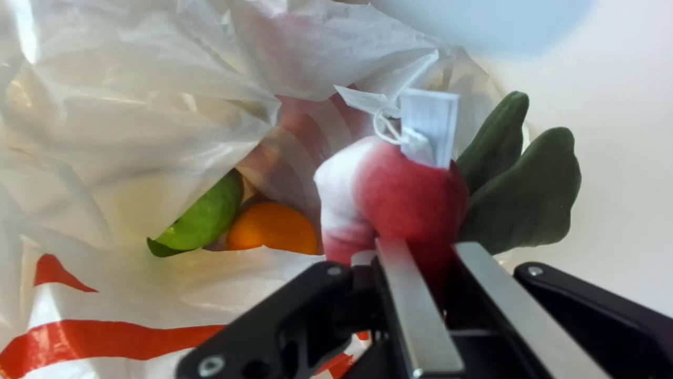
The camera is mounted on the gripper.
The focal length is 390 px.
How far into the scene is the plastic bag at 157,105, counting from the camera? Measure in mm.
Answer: 218
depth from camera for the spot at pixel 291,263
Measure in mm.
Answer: 288
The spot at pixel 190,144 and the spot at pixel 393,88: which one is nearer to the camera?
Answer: spot at pixel 190,144
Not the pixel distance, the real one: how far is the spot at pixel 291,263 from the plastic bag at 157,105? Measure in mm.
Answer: 141
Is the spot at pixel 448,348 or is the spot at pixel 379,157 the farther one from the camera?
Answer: spot at pixel 379,157
